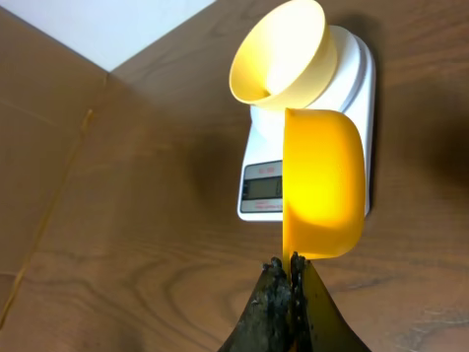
1. Toward the white scale at (347, 97), how far does the pale-yellow bowl at (286, 57) need to go in each camera direction: left/right, up/down, forward/back? Give it in cm.
Right: 5.6 cm, down: 5.8 cm, back: 5.6 cm
2. To move the bright yellow scoop at (323, 153) onto the spot where the pale-yellow bowl at (286, 57) is, which way and how far in camera left/right, up/down and forward/back? Give it in cm.
Left: 0.7 cm, up: 12.4 cm, forward: 25.3 cm
